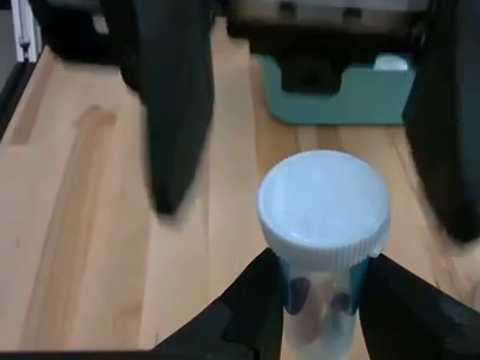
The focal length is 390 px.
[INFO] width of the white cap (millimeters): 25
[INFO] sensor-to-white cap distance (millimeters): 77
